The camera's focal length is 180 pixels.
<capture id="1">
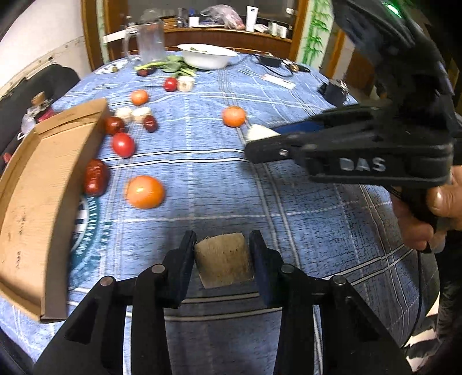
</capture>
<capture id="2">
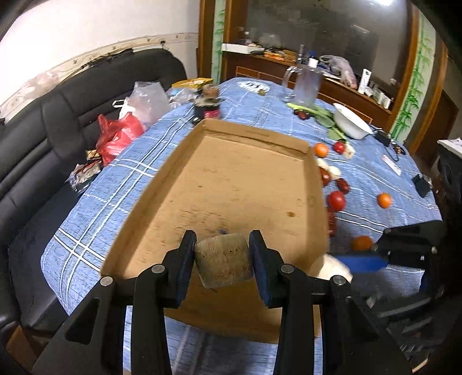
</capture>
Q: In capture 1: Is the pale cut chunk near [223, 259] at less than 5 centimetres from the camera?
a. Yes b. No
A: b.
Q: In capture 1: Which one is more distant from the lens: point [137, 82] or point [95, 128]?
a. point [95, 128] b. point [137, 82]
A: b.
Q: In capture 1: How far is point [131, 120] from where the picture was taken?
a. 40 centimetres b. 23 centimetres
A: b.
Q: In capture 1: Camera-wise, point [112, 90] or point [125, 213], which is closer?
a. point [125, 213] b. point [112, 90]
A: a.
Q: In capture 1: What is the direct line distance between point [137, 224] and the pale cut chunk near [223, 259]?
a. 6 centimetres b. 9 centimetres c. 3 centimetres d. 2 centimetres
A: b.
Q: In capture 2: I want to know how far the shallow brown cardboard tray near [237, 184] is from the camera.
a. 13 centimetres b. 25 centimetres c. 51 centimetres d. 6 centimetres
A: b.
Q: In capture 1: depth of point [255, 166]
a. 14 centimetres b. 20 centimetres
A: b.
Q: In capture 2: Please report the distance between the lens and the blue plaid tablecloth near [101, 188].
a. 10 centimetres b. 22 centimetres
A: b.
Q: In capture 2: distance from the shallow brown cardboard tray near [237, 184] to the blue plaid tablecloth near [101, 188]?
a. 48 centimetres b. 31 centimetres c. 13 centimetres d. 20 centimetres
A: d.
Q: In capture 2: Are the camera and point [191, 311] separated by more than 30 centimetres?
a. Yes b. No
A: b.
